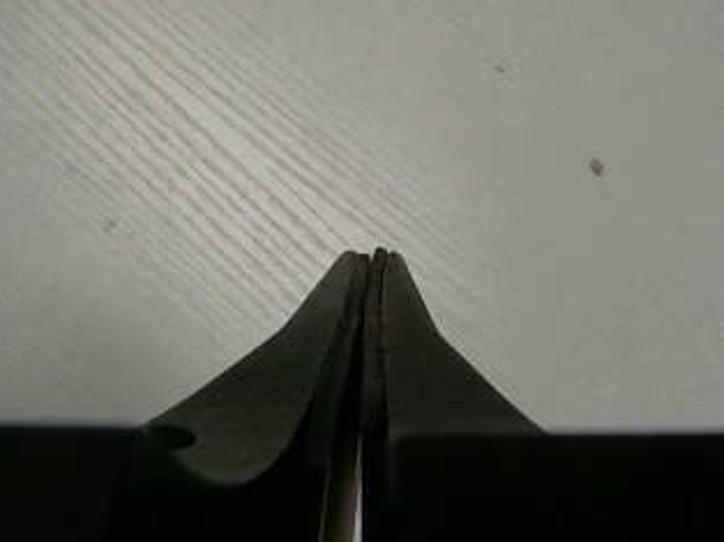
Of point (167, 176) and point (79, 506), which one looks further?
point (167, 176)

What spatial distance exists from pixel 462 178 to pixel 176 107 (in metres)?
0.110

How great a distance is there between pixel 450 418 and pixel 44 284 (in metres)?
0.256

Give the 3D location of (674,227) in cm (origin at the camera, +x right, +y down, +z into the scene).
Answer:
(12.8, -1.8, 36.4)

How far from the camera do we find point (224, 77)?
328 millimetres

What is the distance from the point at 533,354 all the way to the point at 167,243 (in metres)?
0.143

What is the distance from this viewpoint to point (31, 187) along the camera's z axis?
0.313 meters

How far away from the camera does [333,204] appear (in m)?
0.334

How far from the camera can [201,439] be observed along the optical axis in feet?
0.257

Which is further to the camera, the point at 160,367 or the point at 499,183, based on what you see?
the point at 499,183

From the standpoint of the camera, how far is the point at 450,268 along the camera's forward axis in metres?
0.343

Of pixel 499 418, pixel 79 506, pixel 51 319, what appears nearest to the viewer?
pixel 79 506

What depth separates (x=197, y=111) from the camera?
1.068 ft

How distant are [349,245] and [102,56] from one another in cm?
11.1

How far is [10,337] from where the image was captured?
0.309 metres

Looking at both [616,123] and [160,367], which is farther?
[616,123]

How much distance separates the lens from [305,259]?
1.087ft

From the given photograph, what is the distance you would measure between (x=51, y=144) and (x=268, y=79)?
0.079 metres

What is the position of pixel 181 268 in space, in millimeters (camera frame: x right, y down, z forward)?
(-63, -1, 322)

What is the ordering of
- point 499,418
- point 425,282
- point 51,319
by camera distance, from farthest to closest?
point 425,282
point 51,319
point 499,418

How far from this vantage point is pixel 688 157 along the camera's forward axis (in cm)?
36.7

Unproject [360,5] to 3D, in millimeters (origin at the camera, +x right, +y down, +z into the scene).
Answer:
(0, -102, 341)

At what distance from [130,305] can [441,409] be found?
0.810ft
